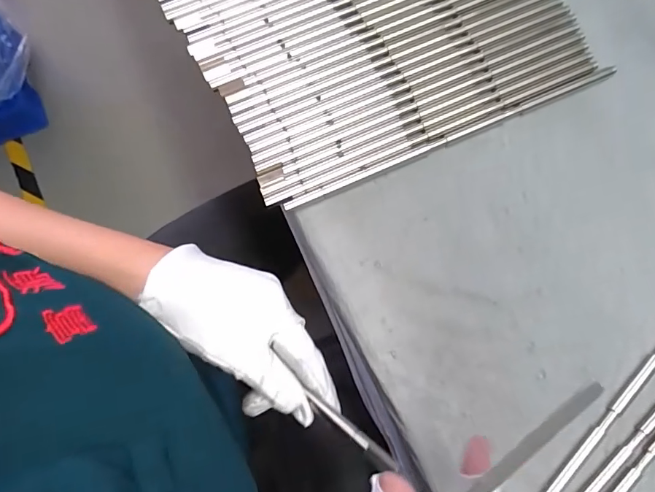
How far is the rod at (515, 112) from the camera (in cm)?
31.0
